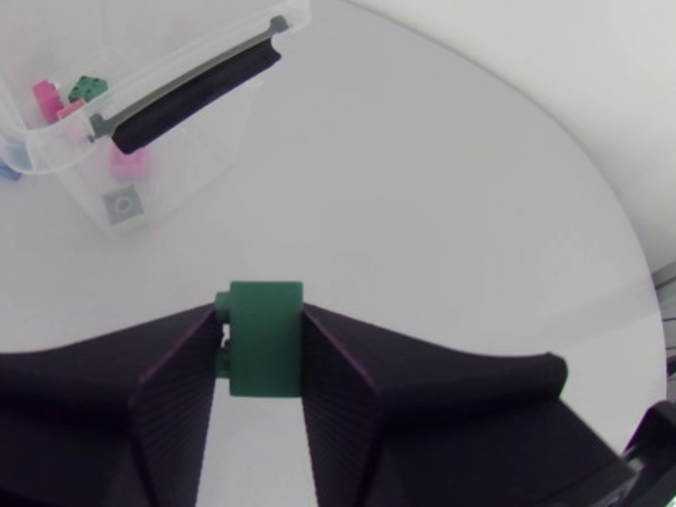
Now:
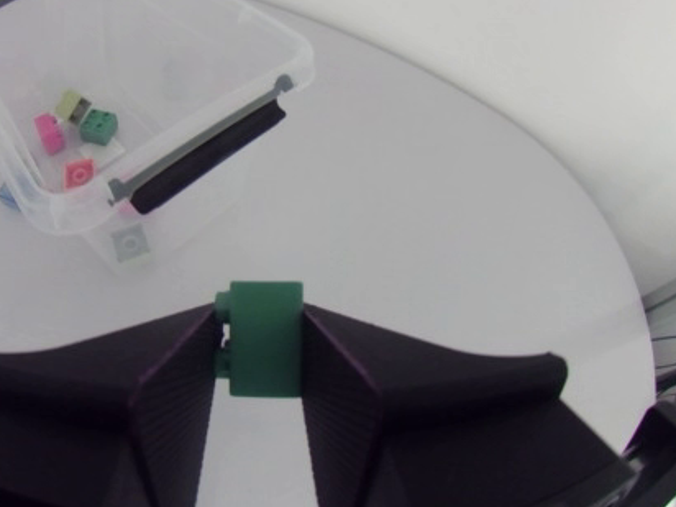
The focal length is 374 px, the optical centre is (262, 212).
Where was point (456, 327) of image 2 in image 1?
[468, 295]
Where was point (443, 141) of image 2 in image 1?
[449, 107]
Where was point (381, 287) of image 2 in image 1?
[388, 252]
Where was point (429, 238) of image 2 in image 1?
[437, 202]
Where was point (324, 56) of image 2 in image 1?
[324, 23]
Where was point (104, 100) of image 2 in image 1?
[97, 67]
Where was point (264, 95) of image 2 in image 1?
[258, 36]
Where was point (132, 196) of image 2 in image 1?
[114, 132]
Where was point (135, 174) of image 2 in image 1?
[118, 111]
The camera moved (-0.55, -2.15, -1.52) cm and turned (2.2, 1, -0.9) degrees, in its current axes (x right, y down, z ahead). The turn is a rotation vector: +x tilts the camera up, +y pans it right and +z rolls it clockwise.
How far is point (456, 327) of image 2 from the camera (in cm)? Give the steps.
Same point in image 1: (468, 295)
Lens distortion: too large to triangulate
Estimated depth ~ 32.8 cm
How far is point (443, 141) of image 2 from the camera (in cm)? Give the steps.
Same point in image 1: (449, 107)
Lens distortion: too large to triangulate
Estimated depth ~ 45.9 cm
